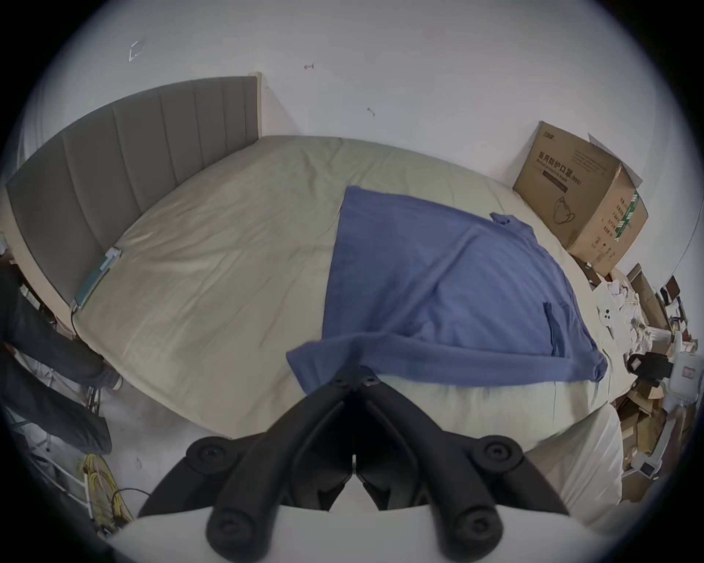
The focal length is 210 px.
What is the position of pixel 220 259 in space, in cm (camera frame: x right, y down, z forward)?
(-21.0, -3.7, 29.1)

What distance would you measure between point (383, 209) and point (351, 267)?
0.19 meters

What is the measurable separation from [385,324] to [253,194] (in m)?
0.42

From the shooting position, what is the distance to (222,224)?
0.35 meters

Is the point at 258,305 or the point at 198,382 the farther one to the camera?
the point at 258,305

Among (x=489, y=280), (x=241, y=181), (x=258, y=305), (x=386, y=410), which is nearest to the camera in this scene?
(x=386, y=410)

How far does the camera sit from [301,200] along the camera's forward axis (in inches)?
16.66

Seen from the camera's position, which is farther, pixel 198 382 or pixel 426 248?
pixel 426 248

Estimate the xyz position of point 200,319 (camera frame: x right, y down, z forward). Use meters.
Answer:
(-0.195, 0.048, 0.219)

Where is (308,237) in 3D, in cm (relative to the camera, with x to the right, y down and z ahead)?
(-7.5, -7.7, 34.5)

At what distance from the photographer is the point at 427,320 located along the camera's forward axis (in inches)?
10.28

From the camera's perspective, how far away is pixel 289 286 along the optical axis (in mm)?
274

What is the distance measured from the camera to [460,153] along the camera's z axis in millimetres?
884

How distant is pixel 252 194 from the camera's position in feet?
1.41

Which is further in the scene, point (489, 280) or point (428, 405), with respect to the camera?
point (489, 280)

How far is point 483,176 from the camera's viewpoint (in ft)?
2.89

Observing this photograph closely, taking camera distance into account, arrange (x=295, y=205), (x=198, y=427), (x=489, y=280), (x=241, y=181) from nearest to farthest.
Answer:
1. (x=198, y=427)
2. (x=489, y=280)
3. (x=295, y=205)
4. (x=241, y=181)

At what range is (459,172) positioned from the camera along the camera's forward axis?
2.649 feet

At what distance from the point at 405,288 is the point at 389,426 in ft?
0.80

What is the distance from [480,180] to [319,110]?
34.27 inches

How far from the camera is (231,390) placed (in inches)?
6.92

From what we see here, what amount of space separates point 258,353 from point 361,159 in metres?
0.71

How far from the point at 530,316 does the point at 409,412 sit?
0.38 m
